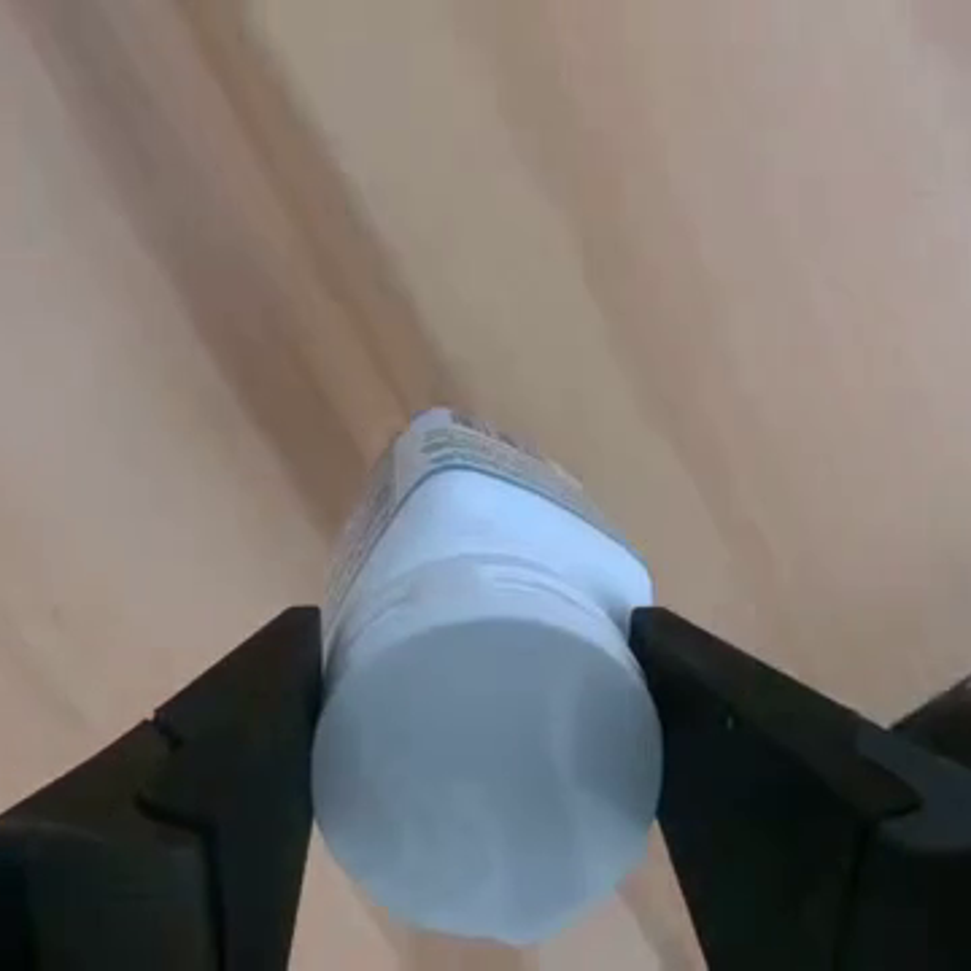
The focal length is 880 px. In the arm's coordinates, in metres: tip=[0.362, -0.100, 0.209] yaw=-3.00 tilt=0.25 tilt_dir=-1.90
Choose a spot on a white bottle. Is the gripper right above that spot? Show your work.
White bottle: pixel (492, 729)
Spot straight below the gripper: (486, 638)
Error right in the image ≈ -0.004 m
Error up in the image ≈ -0.004 m
Image right, in the arm's axes = (cos(yaw), sin(yaw)) = (cos(-3.00), sin(-3.00)) = (-0.990, -0.141)
Image up, in the arm's axes = (-sin(yaw), cos(yaw)) = (0.141, -0.990)
Move = error right × image right + error up × image up = -0.004 × (-0.990, -0.141) + (-0.004) × (0.141, -0.990) = (0.003, 0.005) m
Goal = tip + move = (0.362, -0.100) + (0.003, 0.005) = (0.365, -0.095) m
Length of the move = √(0.003² + 0.005²) = 0.006 m
Lined up (within 0.02 m)? 0.006 < 0.02, so yes
